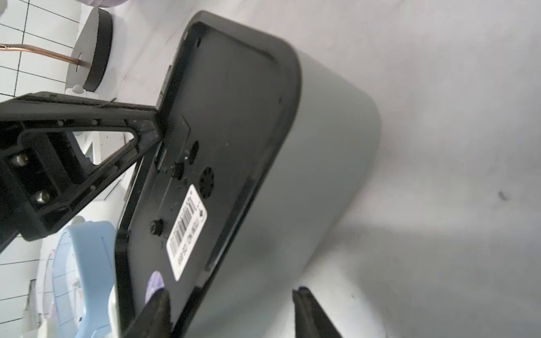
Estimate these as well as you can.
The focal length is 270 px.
[INFO] pixel (444, 34) z-depth: 96 millimeters
[INFO] pixel (506, 201)/pixel (125, 293) farther from lens: pixel (125, 293)
[INFO] pixel (199, 72) distance from lens: 125 millimeters
[INFO] closest between pixel (59, 121) and pixel (135, 41): pixel (59, 121)
[INFO] pixel (169, 170) distance from lens: 131 millimeters
